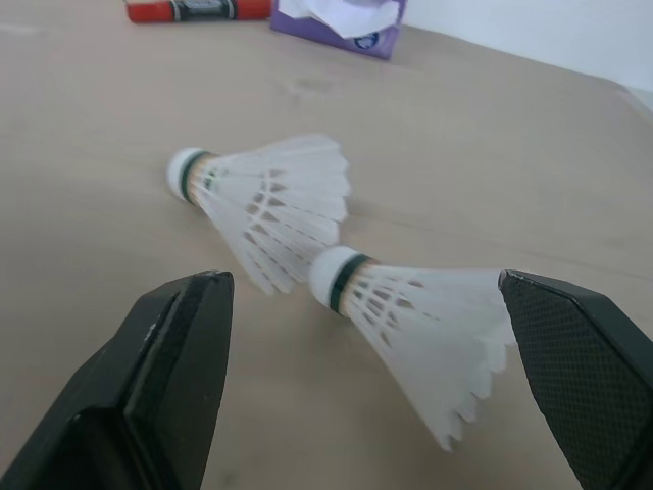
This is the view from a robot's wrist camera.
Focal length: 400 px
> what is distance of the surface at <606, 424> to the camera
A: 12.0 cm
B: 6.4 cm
B
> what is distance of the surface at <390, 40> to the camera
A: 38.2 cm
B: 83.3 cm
A
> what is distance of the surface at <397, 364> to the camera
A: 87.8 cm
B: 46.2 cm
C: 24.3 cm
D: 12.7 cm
D
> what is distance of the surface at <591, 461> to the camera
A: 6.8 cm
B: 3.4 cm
A
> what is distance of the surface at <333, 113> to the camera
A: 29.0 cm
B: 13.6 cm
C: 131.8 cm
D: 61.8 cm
A
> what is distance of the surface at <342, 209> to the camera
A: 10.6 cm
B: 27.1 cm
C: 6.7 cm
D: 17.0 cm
D
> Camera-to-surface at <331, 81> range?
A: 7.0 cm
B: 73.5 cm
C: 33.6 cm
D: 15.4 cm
C
